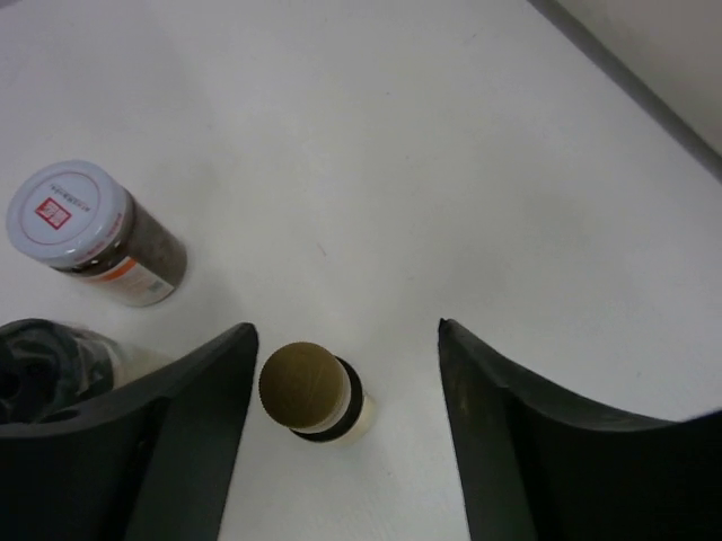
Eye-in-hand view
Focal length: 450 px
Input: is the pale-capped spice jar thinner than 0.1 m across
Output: yes
